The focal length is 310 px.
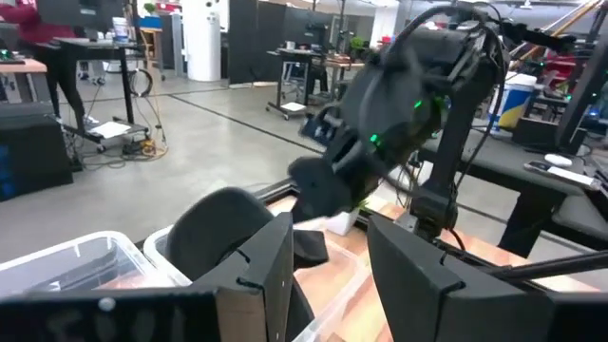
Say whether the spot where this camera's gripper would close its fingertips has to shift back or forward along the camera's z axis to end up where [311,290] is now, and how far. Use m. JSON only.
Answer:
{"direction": "forward", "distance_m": 0.465}

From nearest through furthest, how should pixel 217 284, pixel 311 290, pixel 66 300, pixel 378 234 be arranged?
pixel 66 300 → pixel 217 284 → pixel 378 234 → pixel 311 290

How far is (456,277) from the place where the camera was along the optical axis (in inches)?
2.53

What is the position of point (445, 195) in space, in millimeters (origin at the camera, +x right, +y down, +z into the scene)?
(268, 42, 593)

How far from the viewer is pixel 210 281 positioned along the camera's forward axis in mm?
60

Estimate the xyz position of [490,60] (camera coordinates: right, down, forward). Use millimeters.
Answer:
(263, -161, 435)

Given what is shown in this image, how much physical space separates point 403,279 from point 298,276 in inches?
21.78

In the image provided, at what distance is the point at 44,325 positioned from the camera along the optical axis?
0.118 ft

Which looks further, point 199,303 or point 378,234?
point 378,234

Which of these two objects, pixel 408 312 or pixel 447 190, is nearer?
pixel 408 312

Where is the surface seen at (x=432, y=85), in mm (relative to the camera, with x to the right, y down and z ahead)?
(137, -96, 334)

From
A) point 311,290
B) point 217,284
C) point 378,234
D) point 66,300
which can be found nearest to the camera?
point 66,300

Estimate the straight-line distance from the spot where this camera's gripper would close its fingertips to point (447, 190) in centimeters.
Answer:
54.4

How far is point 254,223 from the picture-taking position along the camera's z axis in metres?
0.416

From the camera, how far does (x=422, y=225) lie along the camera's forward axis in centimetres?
63.3

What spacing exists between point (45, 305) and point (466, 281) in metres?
0.069

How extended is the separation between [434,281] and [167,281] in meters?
0.378

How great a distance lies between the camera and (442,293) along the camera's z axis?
2.41 inches

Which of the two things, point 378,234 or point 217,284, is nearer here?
point 217,284

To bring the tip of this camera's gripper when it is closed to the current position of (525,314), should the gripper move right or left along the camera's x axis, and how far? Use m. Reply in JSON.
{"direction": "right", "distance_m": 0.020}

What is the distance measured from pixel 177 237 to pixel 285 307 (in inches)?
14.30

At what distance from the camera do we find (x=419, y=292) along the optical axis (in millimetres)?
71

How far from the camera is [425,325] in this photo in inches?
2.68

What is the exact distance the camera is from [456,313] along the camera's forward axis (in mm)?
57

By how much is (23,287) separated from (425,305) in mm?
529

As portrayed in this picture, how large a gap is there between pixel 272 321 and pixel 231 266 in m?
0.015

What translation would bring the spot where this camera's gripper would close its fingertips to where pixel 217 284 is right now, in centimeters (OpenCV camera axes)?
(-2.8, 0.3, -5.0)
